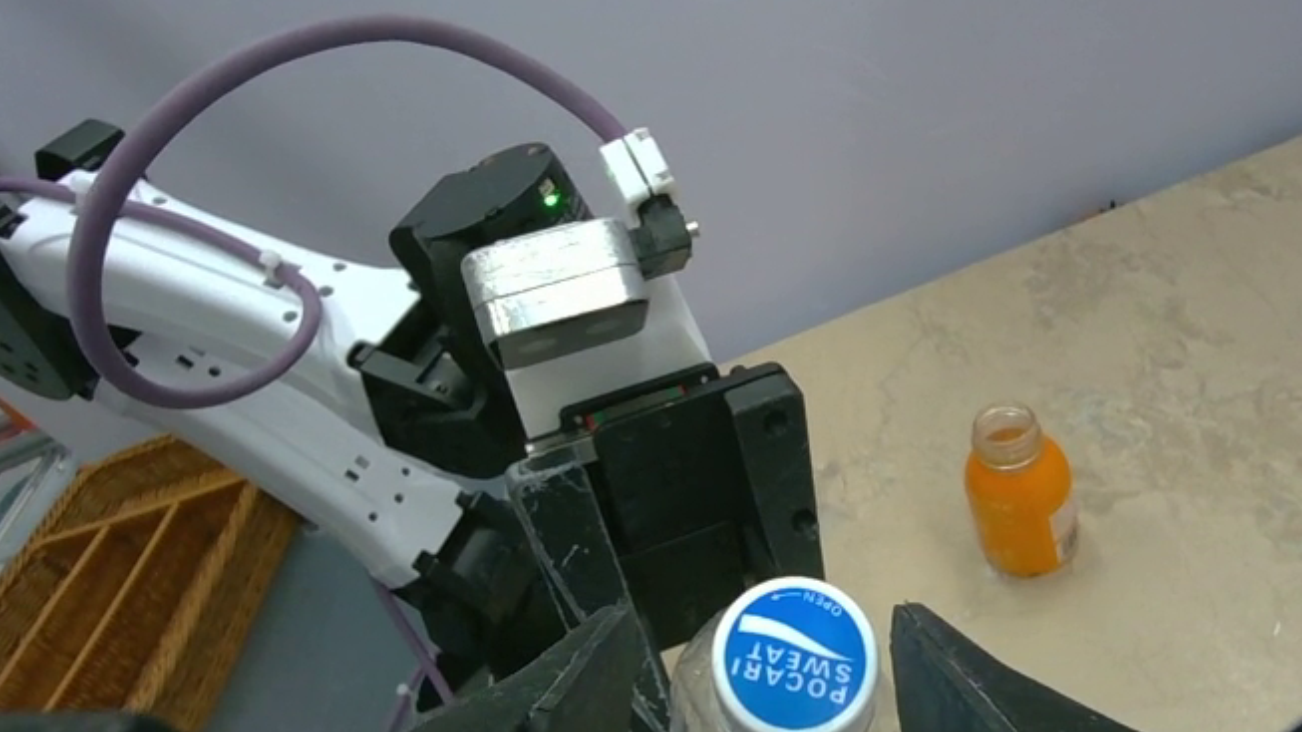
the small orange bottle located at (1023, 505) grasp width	6.0 centimeters
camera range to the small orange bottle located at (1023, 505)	50.7 centimeters
